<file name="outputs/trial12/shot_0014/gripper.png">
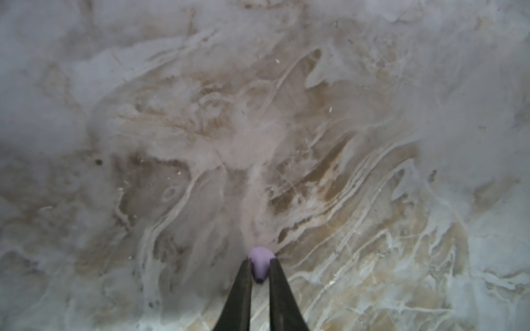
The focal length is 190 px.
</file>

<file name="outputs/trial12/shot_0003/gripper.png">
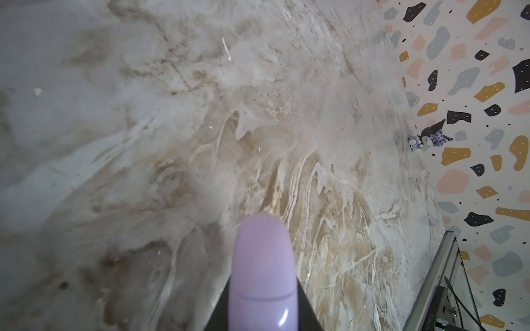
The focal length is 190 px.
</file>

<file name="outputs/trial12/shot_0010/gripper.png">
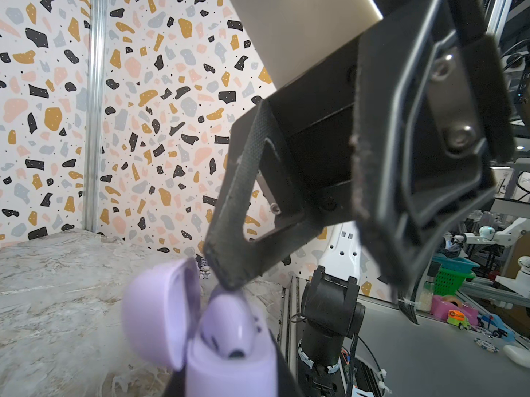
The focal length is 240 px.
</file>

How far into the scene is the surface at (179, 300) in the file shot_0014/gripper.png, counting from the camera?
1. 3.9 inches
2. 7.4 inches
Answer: 1.
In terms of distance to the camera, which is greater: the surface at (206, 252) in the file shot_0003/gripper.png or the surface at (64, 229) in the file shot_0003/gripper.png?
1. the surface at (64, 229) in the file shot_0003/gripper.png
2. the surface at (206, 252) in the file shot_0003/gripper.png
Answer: 2.
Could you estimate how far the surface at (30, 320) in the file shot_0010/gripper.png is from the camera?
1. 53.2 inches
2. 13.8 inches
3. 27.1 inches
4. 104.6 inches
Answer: 2.
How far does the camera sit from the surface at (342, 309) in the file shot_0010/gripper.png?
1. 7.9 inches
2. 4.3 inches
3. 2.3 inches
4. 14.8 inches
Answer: 4.
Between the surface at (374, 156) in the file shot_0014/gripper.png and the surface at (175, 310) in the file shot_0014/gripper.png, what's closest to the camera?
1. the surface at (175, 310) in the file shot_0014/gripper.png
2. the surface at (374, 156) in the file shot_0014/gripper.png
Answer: 1.
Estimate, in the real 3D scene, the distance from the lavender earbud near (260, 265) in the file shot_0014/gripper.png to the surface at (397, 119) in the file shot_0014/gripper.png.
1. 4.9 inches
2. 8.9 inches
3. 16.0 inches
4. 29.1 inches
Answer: 1.
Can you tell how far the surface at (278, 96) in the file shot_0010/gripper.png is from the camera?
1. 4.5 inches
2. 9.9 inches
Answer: 1.
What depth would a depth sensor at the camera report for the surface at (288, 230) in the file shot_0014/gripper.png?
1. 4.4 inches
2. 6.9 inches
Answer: 1.
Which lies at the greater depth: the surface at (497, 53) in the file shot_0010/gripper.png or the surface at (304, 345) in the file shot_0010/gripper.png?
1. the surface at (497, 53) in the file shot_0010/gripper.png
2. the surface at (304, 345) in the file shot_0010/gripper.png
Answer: 2.
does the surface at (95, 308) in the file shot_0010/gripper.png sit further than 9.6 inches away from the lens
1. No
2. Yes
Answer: 2.
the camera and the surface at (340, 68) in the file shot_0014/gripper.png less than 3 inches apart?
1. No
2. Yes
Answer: 1.
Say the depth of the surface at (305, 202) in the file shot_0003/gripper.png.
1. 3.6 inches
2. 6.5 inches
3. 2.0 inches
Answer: 2.
